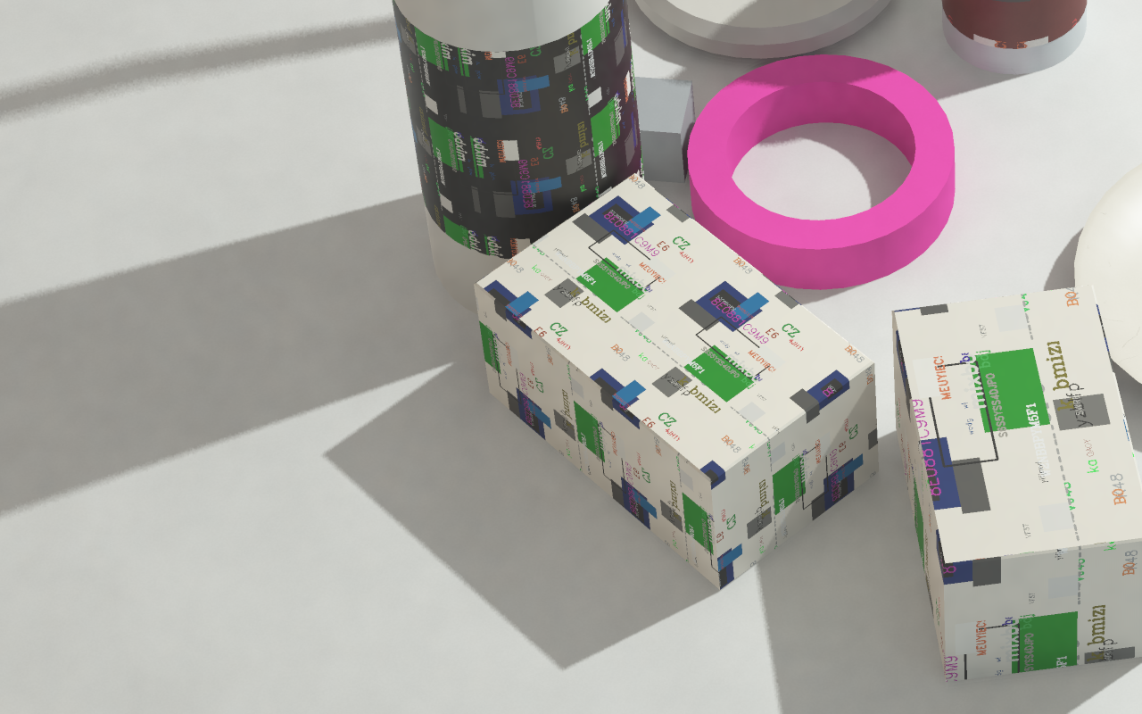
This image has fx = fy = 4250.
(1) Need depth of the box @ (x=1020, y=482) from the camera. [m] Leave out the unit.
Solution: 1.52
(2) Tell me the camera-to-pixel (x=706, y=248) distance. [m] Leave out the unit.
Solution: 1.62
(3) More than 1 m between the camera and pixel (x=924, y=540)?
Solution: yep
